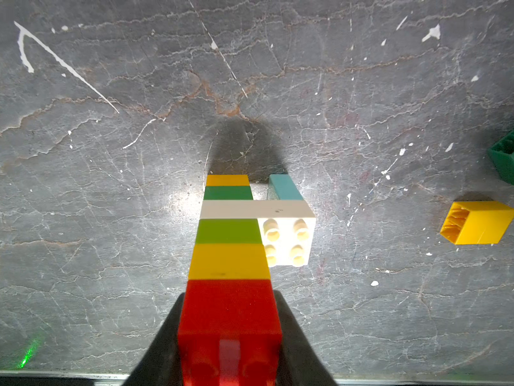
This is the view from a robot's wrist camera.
Q: From the camera's viewpoint, on which side of the yellow lego at (477, 221) is the green lego brick at (220, 231) not located: left or right?
A: right
Q: Which fits the blank to make this true, farther from or closer to: 'the green lego brick at (220, 231) is ___ the camera than the yellow lego at (477, 221)'?
A: closer to
Q: With sorted(objs, key=lambda o: -o.x), would the yellow lego at (477, 221) appear after or before a detection at the image's centre column?
A: before
